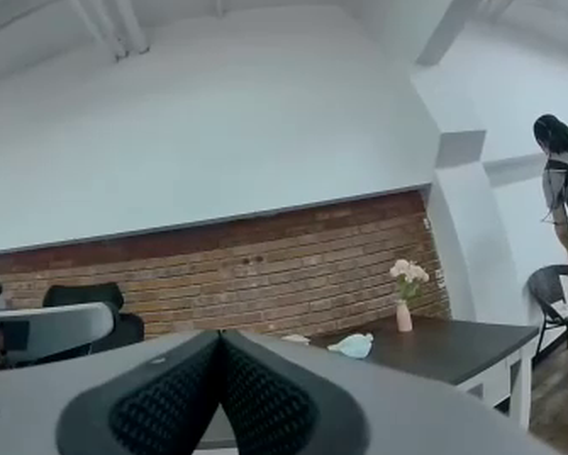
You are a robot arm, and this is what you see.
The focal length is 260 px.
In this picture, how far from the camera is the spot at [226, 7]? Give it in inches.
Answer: 61 inches
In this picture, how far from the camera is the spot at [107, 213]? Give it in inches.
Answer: 46 inches
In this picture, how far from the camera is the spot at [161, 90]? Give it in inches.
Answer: 53 inches
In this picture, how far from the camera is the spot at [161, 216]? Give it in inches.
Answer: 48 inches
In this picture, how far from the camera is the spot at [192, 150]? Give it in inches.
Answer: 51 inches
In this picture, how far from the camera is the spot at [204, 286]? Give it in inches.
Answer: 51 inches
